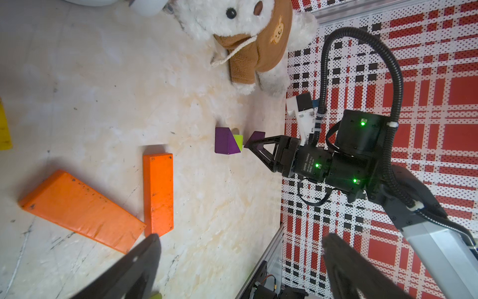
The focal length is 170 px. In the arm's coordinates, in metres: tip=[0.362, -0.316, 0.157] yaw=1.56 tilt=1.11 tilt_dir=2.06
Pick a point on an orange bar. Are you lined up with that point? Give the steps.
Orange bar: at (63, 200)
Where the gripper would land if lowered straight down: (122, 204)
Gap right in the picture: about -0.039 m
Gap up in the picture: about 0.014 m
Picture right, in the arm's axes = (cos(yaw), sin(yaw)) = (cos(1.56), sin(1.56)) = (0.011, 1.000)
Picture up, in the arm's axes = (-sin(yaw), cos(yaw)) = (-1.000, 0.011)
Move = gap right * picture right + gap up * picture up = -0.039 * (0.011, 1.000) + 0.014 * (-1.000, 0.011) = (-0.014, -0.039) m
New position = tip + move = (0.362, -0.316) + (-0.014, -0.039) = (0.348, -0.355) m
Length of the move = sqrt((-0.014)^2 + (-0.039)^2) = 0.041 m
Lined up (within 0.02 m)? 0.041 >= 0.02, so no
